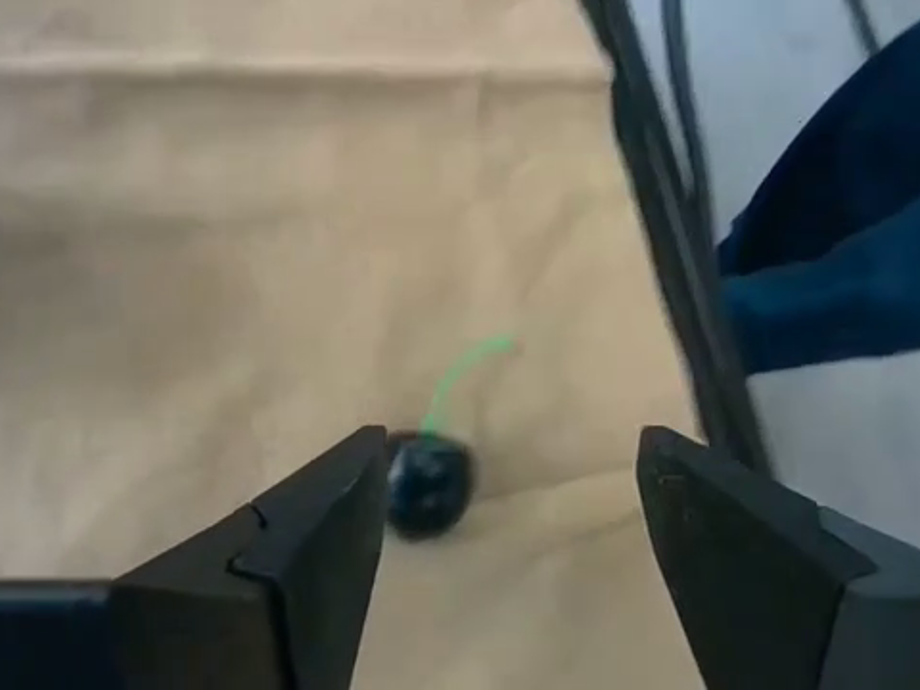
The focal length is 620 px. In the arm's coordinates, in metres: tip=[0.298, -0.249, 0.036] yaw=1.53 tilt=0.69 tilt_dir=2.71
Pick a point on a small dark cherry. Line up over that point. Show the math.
Small dark cherry: at (424, 485)
Going straight down, the gripper lands at: (471, 473)
Offset right in the image ≈ -0.011 m
Offset up in the image ≈ -0.003 m
Image right, in the arm's axes = (cos(yaw), sin(yaw)) = (cos(1.53), sin(1.53)) = (0.041, 0.999)
Image up, in the arm's axes = (-sin(yaw), cos(yaw)) = (-0.999, 0.041)
Move = offset right × image right + offset up × image up = -0.011 × (0.041, 0.999) + (-0.003) × (-0.999, 0.041) = (0.003, -0.011) m
Goal = tip + move = (0.298, -0.249) + (0.003, -0.011) = (0.301, -0.260) m
Length of the move = √(0.003² + (-0.011)²) = 0.011 m
Lined up before moving (within 0.02 m)? 0.011 < 0.02, so yes
